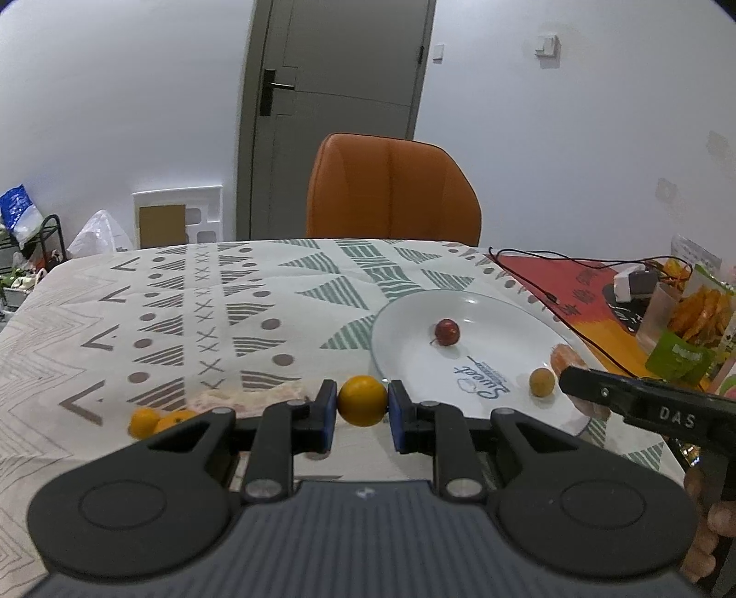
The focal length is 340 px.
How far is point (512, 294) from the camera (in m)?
0.44
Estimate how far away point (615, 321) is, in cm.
46.3
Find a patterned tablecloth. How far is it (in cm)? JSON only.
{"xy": [193, 322], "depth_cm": 30.2}
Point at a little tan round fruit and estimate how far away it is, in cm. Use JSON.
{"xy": [541, 382], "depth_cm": 27.2}
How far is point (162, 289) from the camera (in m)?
0.34
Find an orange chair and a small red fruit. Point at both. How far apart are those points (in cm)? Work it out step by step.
Orange chair: at (391, 189), depth ≈ 81.2 cm
Small red fruit: at (447, 331), depth ≈ 31.8 cm
Gap in the image plane ≈ 31.5 cm
Depth gap = 81.2 - 31.8 = 49.4 cm
Distance = √(gap in the image plane² + depth gap²) = √(31.5² + 49.4²) = 58.6 cm
